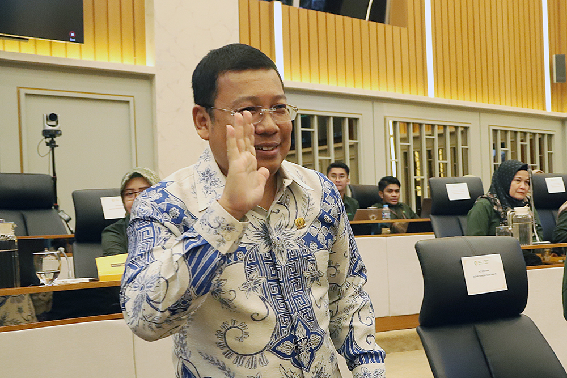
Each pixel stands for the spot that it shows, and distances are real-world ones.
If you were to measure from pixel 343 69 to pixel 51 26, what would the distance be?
3249 mm

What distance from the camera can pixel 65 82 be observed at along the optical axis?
512cm

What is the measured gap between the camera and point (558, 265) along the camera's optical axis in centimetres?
296

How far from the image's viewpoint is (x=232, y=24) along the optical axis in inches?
231

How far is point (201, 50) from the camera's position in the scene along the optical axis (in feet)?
18.4

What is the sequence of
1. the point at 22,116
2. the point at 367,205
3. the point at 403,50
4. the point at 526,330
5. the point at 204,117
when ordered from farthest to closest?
1. the point at 403,50
2. the point at 367,205
3. the point at 22,116
4. the point at 526,330
5. the point at 204,117

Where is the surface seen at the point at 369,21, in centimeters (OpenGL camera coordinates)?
(103, 201, -721)

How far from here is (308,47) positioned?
6.61 metres

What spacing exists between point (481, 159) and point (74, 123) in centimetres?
537

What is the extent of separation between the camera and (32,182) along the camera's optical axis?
12.5 ft

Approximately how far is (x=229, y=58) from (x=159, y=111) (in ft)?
14.9

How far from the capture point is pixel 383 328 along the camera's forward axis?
12.6 ft

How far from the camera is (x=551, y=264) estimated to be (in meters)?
2.97

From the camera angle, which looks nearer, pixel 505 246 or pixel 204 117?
pixel 204 117

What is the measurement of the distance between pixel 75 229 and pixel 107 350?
1873 millimetres

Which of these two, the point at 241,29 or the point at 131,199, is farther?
the point at 241,29

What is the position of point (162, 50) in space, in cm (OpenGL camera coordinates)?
(-109, 125, -544)

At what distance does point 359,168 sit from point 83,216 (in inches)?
159

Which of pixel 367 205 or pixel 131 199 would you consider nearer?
pixel 131 199

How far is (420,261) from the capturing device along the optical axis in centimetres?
192

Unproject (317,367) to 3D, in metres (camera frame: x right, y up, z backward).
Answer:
(0.06, -0.30, -1.02)

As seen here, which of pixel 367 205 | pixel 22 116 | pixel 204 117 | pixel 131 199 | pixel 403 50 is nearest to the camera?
pixel 204 117

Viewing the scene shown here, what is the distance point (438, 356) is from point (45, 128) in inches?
151
